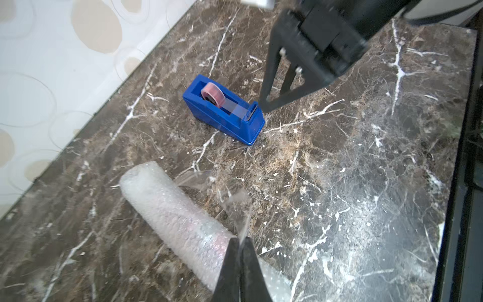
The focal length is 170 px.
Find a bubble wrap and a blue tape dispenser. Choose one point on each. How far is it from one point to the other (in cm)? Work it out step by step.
Bubble wrap: at (193, 234), depth ≈ 23.3 cm
Blue tape dispenser: at (215, 105), depth ≈ 31.5 cm
Difference across the image ≈ 18.7 cm
Depth difference = 31.5 - 23.3 = 8.2 cm
Total distance = sqrt(difference across the image^2 + depth difference^2) = sqrt(18.7^2 + 8.2^2) = 20.4 cm
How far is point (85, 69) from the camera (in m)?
0.415
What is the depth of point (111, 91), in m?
0.458
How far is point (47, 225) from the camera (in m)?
0.336
